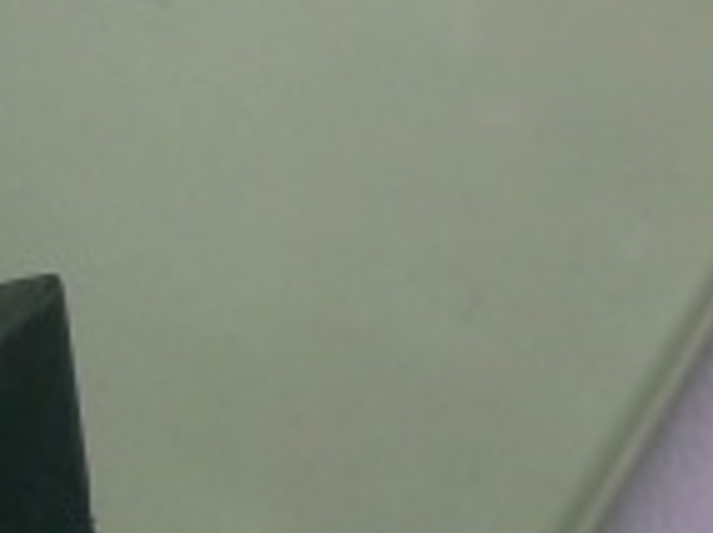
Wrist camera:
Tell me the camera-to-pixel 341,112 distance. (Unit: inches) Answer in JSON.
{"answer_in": 10.0}
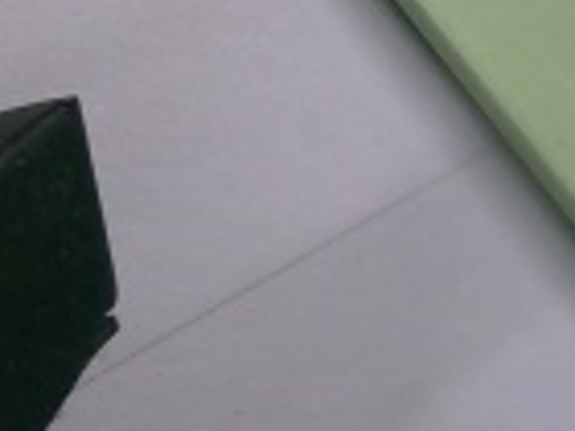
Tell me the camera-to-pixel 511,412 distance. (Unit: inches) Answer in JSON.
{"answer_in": 7.1}
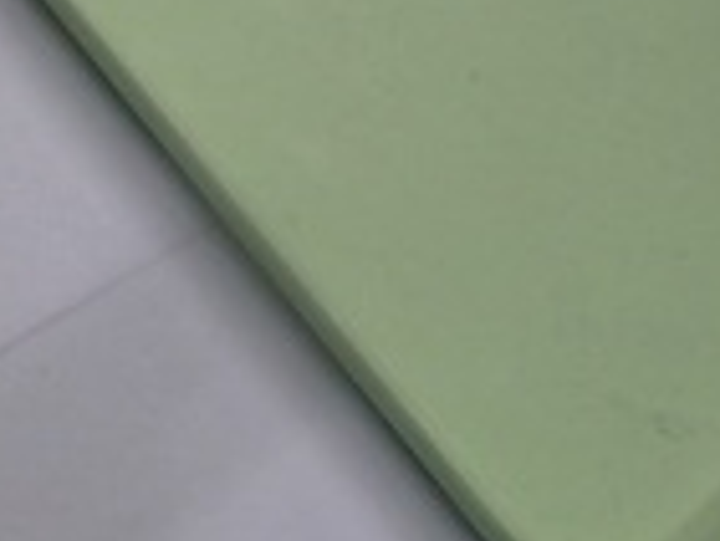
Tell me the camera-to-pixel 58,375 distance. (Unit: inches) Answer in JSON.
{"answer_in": 7.5}
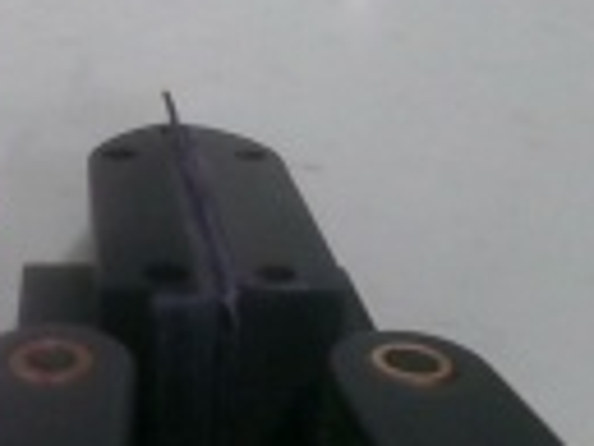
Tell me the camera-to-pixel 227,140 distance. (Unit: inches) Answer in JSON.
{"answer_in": 4.4}
